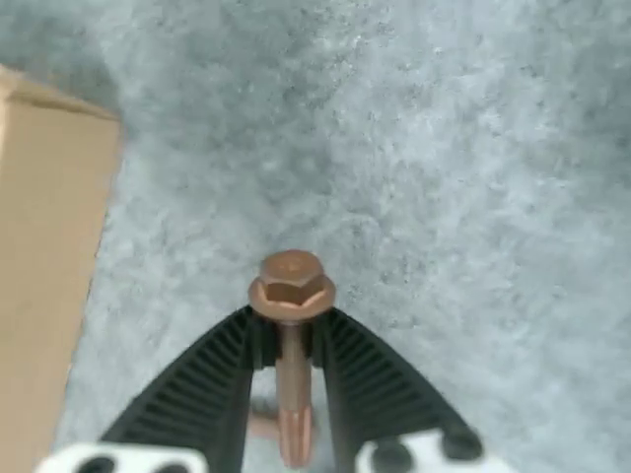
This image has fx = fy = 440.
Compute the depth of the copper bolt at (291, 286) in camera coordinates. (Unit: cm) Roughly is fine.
About 10cm.
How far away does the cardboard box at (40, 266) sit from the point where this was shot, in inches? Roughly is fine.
About 6in.
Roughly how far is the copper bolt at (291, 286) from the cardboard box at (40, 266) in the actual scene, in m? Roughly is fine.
About 0.11m.
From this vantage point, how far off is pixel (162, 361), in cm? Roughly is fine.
About 21cm.
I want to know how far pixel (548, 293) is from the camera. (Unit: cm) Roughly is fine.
About 18cm.
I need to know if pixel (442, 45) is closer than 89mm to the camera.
No.
